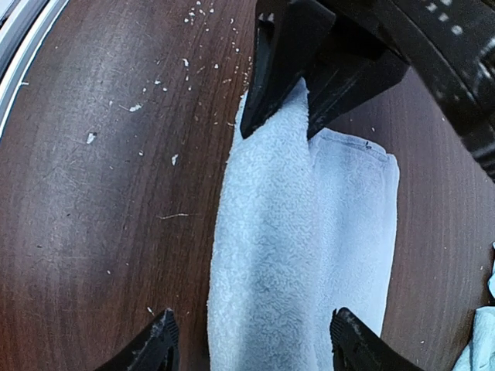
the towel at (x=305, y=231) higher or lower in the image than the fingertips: higher
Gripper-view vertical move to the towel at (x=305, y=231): up
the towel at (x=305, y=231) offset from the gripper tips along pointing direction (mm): 30
